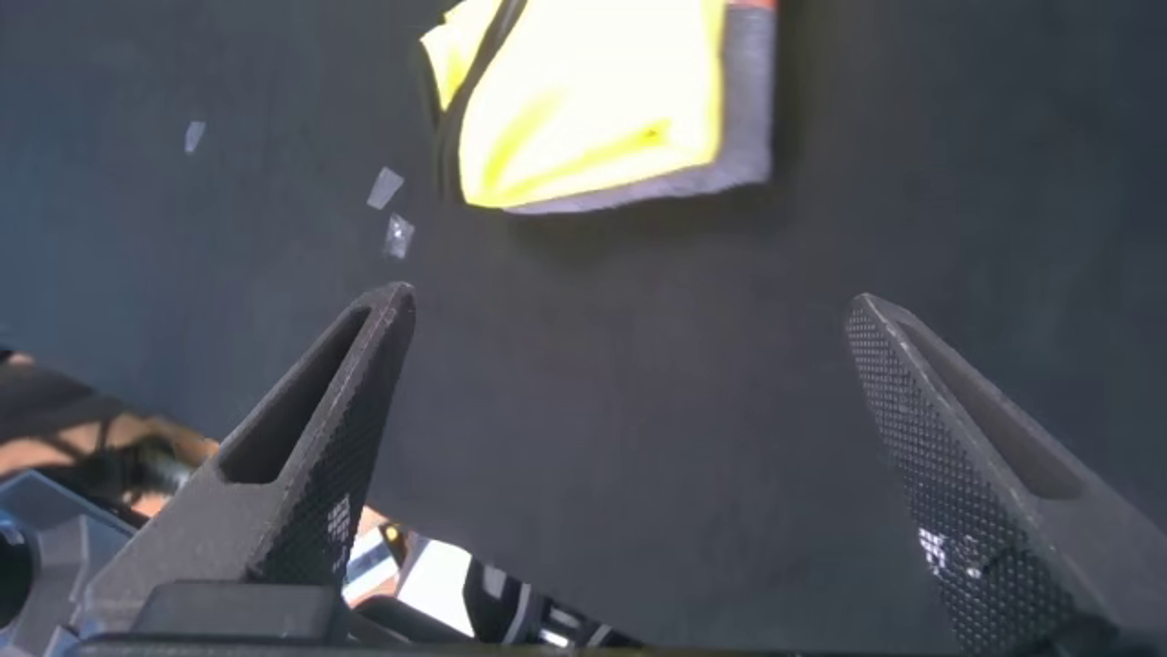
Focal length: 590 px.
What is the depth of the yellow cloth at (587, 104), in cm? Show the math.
True span ≈ 12.2 cm
Edge pixels: (469, 104), (721, 104)
Apparent span = 721 - 469 = 252 px
Depth = focal length × true span / apparent span = 590 × 12.2 / 252 = 28.6 cm
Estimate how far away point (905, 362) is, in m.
0.098
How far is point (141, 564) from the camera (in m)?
0.069
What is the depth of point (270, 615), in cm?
6.3
